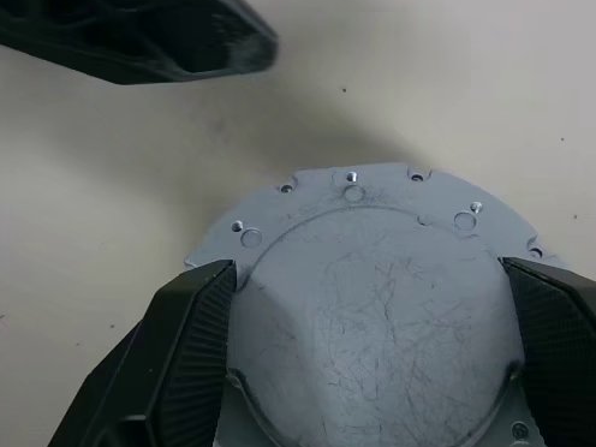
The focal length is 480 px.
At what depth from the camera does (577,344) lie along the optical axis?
0.069 m

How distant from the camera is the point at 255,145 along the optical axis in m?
0.153

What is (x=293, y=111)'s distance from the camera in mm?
159

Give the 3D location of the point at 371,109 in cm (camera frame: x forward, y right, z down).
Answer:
(15.8, 2.5, -3.8)

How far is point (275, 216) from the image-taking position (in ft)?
0.338

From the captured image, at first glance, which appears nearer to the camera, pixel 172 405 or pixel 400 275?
pixel 172 405

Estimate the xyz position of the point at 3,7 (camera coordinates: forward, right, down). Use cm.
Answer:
(7.6, -4.6, -3.4)

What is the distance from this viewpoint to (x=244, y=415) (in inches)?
3.31

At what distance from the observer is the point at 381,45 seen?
0.169m

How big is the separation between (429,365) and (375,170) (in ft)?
0.143

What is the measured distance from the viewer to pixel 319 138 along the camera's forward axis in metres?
0.154

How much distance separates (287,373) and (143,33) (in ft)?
0.210

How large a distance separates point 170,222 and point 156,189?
12mm

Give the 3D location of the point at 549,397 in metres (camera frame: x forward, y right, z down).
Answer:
(0.075, 0.040, 0.028)

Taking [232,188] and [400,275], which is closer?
[400,275]

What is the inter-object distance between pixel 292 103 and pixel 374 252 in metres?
0.081

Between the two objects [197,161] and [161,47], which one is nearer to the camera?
[161,47]

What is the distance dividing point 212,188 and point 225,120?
2.5 centimetres

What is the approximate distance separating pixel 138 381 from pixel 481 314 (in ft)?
0.198

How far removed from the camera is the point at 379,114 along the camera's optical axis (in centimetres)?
15.7

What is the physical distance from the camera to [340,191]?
10.3 cm

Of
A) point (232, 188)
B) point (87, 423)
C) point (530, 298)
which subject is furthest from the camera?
point (232, 188)

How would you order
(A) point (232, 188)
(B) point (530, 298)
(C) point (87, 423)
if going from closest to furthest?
(C) point (87, 423) < (B) point (530, 298) < (A) point (232, 188)
